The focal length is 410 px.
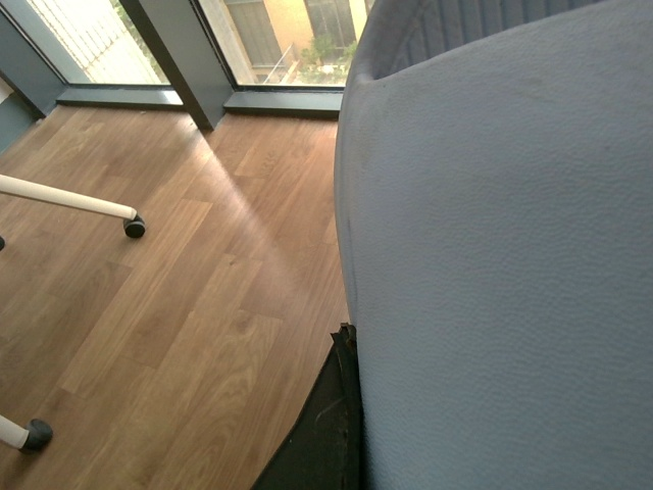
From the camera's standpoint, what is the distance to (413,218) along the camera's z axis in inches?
2.78

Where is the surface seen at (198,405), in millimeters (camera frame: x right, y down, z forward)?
(-245, 297, 778)

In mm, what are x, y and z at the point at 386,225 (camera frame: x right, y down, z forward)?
(11, -5, 75)

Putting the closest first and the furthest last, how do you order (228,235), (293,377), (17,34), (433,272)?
1. (433,272)
2. (293,377)
3. (228,235)
4. (17,34)

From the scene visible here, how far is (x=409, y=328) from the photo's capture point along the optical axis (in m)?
0.071

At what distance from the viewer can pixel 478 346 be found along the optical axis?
6.6cm

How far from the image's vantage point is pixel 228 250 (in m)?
1.001

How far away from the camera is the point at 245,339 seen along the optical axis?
83.4 centimetres

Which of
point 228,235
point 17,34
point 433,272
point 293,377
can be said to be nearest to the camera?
point 433,272

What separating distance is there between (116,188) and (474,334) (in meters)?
1.415

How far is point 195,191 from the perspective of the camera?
3.837 feet

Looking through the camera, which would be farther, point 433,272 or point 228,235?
point 228,235

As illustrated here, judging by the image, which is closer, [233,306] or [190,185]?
[233,306]

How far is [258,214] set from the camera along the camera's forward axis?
1.043 m

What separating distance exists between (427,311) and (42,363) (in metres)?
1.138

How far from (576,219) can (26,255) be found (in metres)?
1.456

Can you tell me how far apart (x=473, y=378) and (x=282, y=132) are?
1.232m

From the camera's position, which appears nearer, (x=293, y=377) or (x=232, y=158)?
(x=293, y=377)

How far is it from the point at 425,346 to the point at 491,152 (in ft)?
0.111

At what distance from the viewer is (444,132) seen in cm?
6.9

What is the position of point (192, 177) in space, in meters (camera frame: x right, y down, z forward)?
(-0.399, -0.220, 1.212)

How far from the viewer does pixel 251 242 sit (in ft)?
3.262

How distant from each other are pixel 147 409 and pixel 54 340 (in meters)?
0.361
